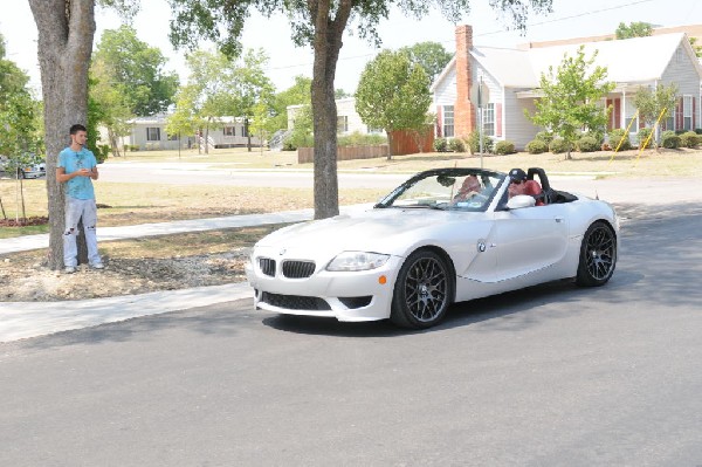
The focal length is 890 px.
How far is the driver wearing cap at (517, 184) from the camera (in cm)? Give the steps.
Edge pixels: (517, 168), (516, 195)
Real span ≈ 28.6 cm
Apparent span = √((517 - 516)² + (195 - 168)²) = 27 px
Distance from the camera = focal length · real span / apparent span = 890 · 28.6 / 27 = 942.7 cm
